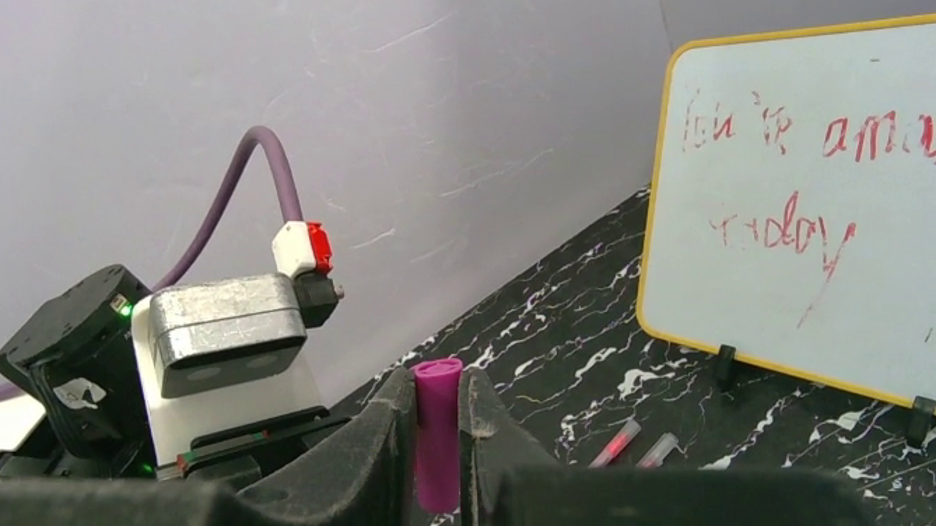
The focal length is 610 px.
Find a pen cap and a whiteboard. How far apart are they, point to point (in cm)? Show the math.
Pen cap: pixel (437, 444), depth ≈ 14.6 cm
Whiteboard: pixel (883, 206), depth ≈ 44.9 cm
Gap across the image ≈ 33.6 cm
Depth gap = 44.9 - 14.6 = 30.3 cm
Straight-line distance = √(gap across the image² + depth gap²) = √(33.6² + 30.3²) = 45.2 cm
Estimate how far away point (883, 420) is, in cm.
47.5
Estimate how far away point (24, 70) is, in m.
0.536
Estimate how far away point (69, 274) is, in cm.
62.0
